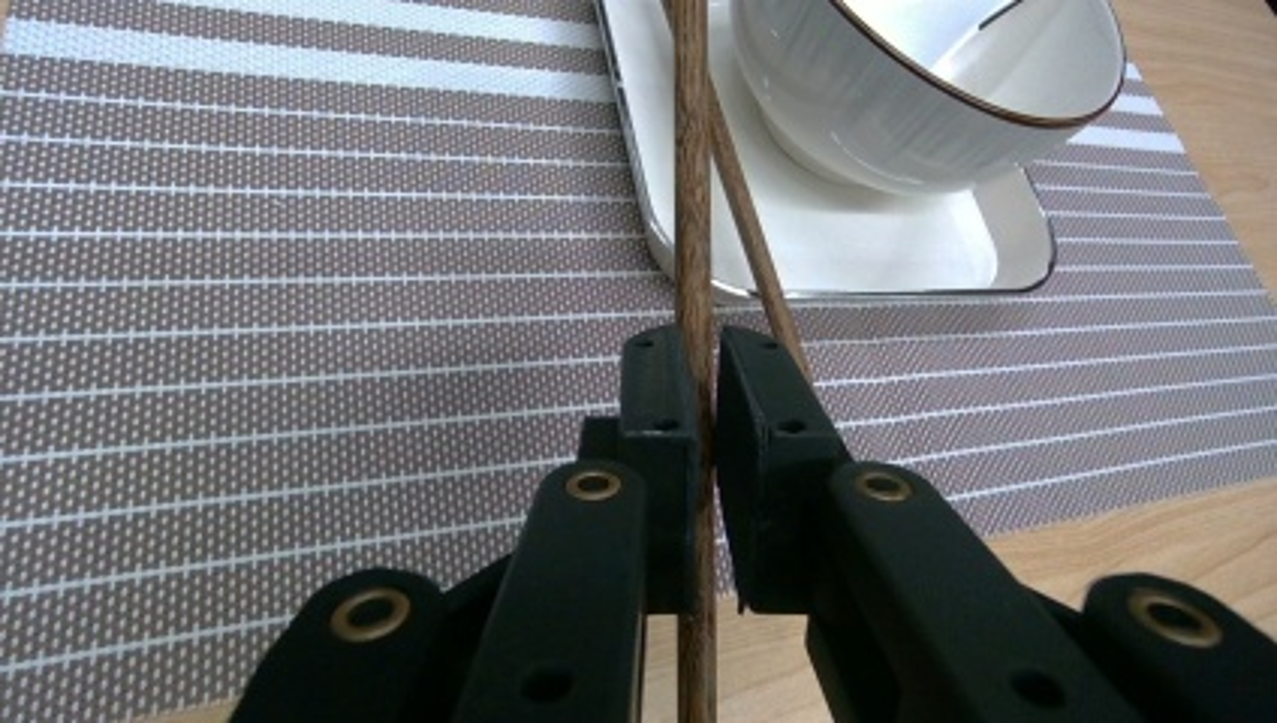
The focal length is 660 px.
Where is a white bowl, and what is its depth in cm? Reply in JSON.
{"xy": [920, 94], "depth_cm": 15.5}
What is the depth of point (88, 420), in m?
0.132
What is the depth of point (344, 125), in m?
0.176
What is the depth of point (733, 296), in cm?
17.7
